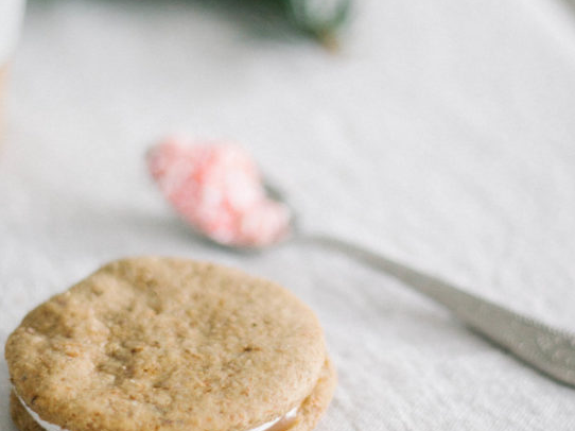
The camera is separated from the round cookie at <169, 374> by 32.1 centimetres.
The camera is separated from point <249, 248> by 39.9 centimetres.
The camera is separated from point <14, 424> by 33.3 centimetres.
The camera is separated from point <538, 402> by 34.9 centimetres.
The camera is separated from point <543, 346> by 36.0 centimetres.
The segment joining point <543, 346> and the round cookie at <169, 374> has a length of 9.3 centimetres.
